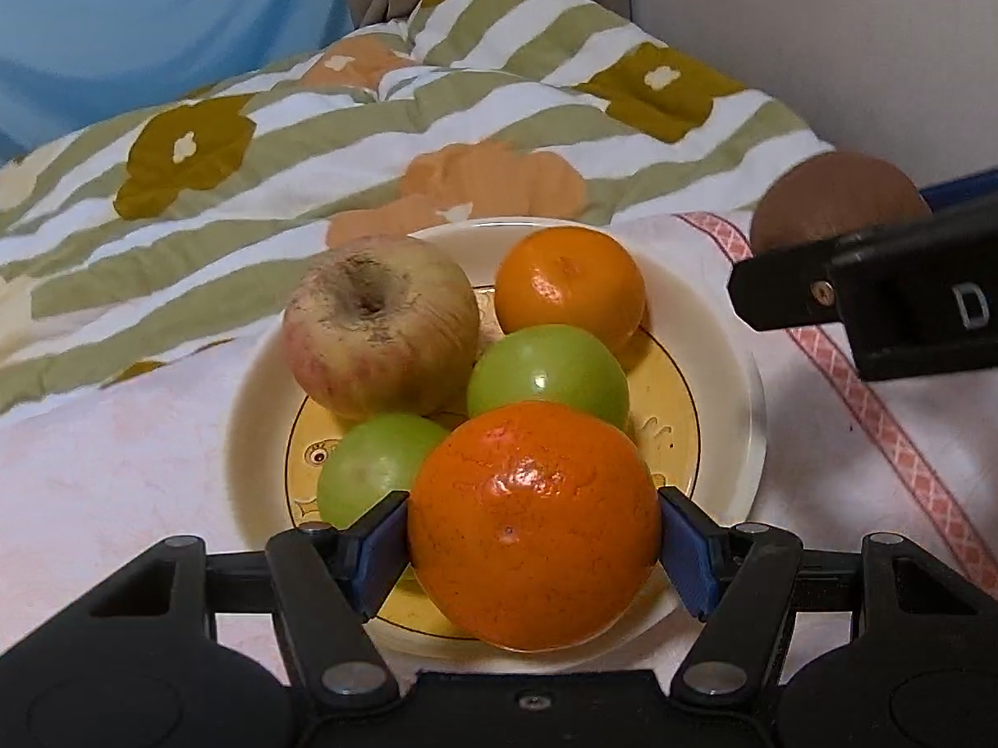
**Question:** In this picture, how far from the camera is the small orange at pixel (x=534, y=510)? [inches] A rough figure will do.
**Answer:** It's roughly 5in from the lens.

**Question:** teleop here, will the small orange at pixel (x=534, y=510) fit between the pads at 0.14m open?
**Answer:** Yep.

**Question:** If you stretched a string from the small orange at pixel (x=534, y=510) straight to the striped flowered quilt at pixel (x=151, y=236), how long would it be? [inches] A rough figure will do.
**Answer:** About 30in.

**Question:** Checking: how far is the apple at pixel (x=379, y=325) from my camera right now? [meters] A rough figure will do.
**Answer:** 0.20m or so.

